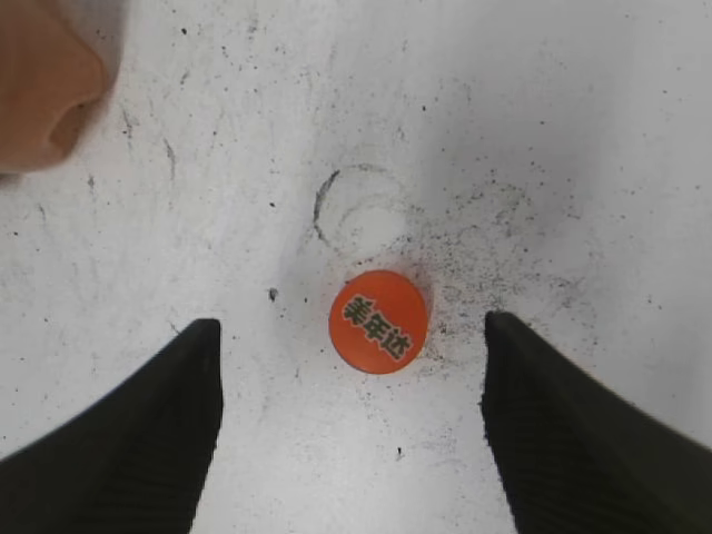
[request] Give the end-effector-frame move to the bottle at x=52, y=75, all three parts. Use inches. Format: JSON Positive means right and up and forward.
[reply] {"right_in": -3.2, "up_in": 2.1, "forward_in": 2.4}
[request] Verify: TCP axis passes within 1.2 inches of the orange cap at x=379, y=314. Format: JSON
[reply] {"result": true}
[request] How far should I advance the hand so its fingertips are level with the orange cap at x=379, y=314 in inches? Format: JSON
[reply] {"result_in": 1.4}
